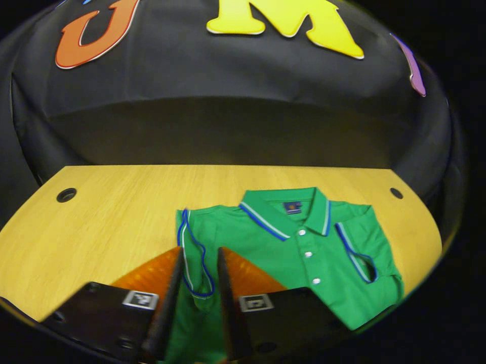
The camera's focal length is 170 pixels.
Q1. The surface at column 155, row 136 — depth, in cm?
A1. 26.7 cm

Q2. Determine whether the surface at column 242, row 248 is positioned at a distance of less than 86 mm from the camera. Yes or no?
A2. no

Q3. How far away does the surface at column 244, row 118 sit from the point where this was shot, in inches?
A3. 10.1 in

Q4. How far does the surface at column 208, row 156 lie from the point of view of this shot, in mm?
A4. 325 mm

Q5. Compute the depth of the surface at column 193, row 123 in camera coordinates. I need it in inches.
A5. 10.0 in

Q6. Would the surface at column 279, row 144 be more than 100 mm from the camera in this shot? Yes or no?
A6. yes

